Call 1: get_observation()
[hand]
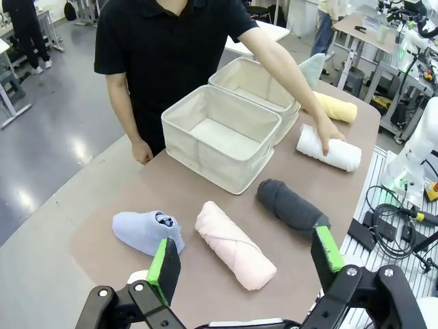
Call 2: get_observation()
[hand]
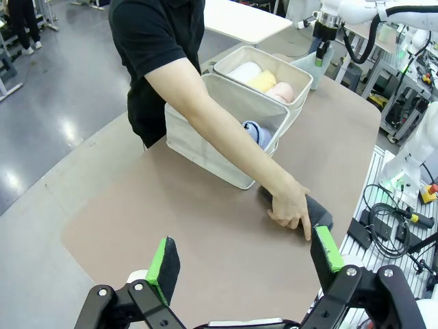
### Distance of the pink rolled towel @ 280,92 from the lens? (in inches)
Approx. 31.3 inches.

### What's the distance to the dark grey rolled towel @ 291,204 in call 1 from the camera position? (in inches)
Approx. 22.8 inches.

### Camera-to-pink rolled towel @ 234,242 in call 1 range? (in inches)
Approx. 20.2 inches.

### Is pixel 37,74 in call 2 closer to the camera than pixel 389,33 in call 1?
No.

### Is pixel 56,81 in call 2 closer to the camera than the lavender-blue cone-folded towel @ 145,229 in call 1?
No.

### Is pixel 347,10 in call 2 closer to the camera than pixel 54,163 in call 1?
Yes.

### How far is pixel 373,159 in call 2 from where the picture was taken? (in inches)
Approx. 38.3 inches.

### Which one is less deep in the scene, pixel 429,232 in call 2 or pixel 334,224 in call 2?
Pixel 334,224 in call 2.

